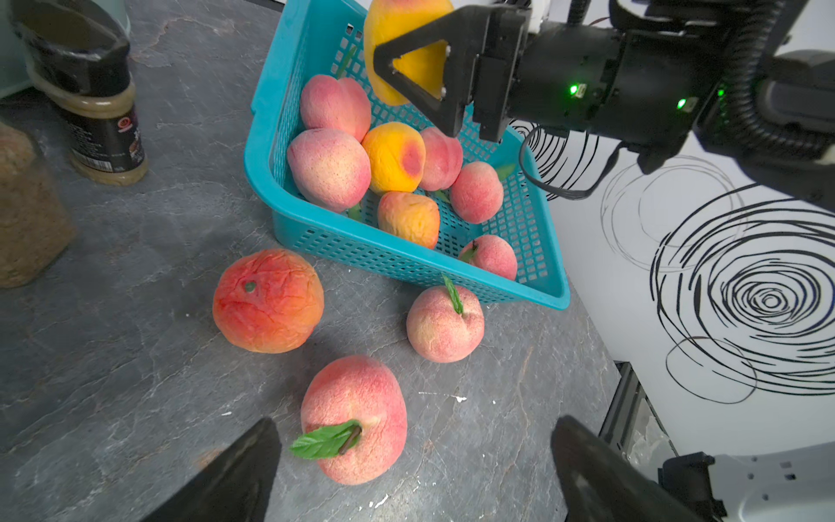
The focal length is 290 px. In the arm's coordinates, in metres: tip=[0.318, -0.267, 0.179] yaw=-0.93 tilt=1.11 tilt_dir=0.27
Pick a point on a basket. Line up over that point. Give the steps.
Basket: at (317, 42)
Going straight down, the gripper lands at: (298, 435)
Offset right in the image: about -0.054 m (measured parallel to the ground, though from here the point appears right of the landing spot)
Offset up in the image: about 0.341 m
Image right, in the arm's axes = (cos(yaw), sin(yaw)) = (cos(-0.93), sin(-0.93)) = (0.598, -0.802)
Image up, in the arm's axes = (-sin(yaw), cos(yaw)) = (0.802, 0.598)
Move = offset right * image right + offset up * image up = -0.054 * (0.598, -0.802) + 0.341 * (0.802, 0.598) = (0.241, 0.247) m
Goal = tip + move = (0.318, -0.267) + (0.241, 0.247) = (0.559, -0.020) m
Distance to move = sqrt(0.241^2 + 0.247^2) = 0.345 m
Already lined up (within 0.02 m)? 0.345 >= 0.02, so no
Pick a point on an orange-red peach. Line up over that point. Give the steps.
Orange-red peach: at (355, 388)
Going straight down, the gripper lands at: (298, 435)
Offset right in the image: about 0.027 m
Offset up in the image: about 0.026 m
Image right, in the arm's axes = (cos(yaw), sin(yaw)) = (cos(-0.93), sin(-0.93)) = (0.598, -0.802)
Image up, in the arm's axes = (-sin(yaw), cos(yaw)) = (0.802, 0.598)
Move = offset right * image right + offset up * image up = 0.027 * (0.598, -0.802) + 0.026 * (0.802, 0.598) = (0.037, -0.006) m
Goal = tip + move = (0.318, -0.267) + (0.037, -0.006) = (0.355, -0.273) m
Distance to move = sqrt(0.037^2 + (-0.006)^2) = 0.037 m
Already lined up (within 0.02 m)? 0.037 >= 0.02, so no
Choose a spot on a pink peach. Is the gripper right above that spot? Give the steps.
Pink peach: at (328, 162)
Going straight down, the gripper lands at: (298, 435)
Offset right in the image: about -0.019 m (measured parallel to the ground, though from here the point appears right of the landing spot)
Offset up in the image: about 0.194 m
Image right, in the arm's axes = (cos(yaw), sin(yaw)) = (cos(-0.93), sin(-0.93)) = (0.598, -0.802)
Image up, in the arm's axes = (-sin(yaw), cos(yaw)) = (0.802, 0.598)
Move = offset right * image right + offset up * image up = -0.019 * (0.598, -0.802) + 0.194 * (0.802, 0.598) = (0.144, 0.131) m
Goal = tip + move = (0.318, -0.267) + (0.144, 0.131) = (0.462, -0.136) m
Distance to move = sqrt(0.144^2 + 0.131^2) = 0.195 m
Lined up (within 0.02 m)? 0.195 >= 0.02, so no
